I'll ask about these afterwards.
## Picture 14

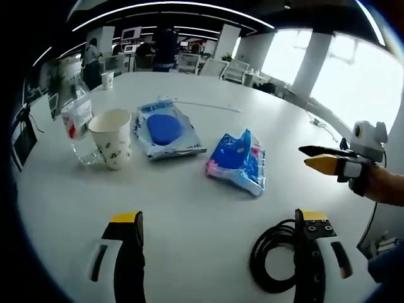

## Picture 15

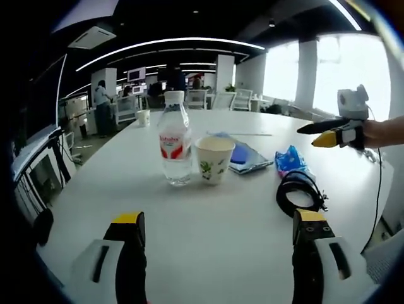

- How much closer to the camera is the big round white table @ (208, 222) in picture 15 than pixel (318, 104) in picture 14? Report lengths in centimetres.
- 156.8 centimeters
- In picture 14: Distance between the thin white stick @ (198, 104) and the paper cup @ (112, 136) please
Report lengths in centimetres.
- About 34.4 centimeters
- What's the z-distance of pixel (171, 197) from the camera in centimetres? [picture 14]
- About 17.8 centimeters
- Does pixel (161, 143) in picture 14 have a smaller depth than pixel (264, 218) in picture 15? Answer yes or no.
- No
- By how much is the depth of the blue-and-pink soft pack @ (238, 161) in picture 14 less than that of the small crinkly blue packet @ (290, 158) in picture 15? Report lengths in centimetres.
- 11.2 centimeters
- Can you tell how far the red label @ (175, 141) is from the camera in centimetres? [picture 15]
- About 21.0 centimeters
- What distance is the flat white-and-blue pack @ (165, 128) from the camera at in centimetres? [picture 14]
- About 27.1 centimeters
